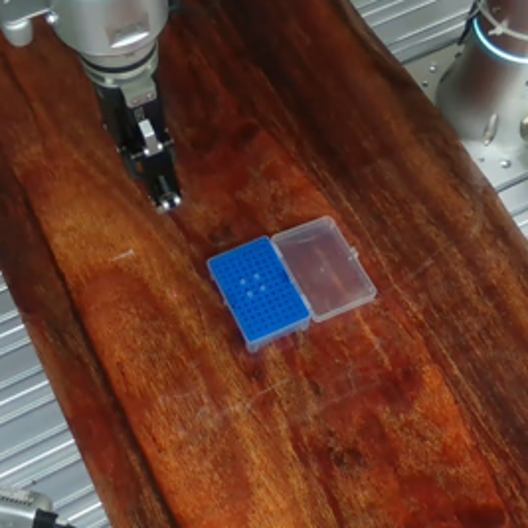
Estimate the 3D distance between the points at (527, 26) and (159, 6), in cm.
48.1
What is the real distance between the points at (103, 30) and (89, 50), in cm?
2.8
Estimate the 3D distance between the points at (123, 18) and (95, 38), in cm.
3.0
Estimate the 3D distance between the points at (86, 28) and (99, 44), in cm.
2.0
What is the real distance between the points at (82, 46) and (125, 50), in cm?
3.5
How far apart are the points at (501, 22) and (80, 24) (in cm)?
53.6
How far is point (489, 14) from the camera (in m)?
1.057
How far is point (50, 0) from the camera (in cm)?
70.6
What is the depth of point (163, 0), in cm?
74.1
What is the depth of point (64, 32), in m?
0.732
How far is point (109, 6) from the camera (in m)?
0.696
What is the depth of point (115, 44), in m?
0.731
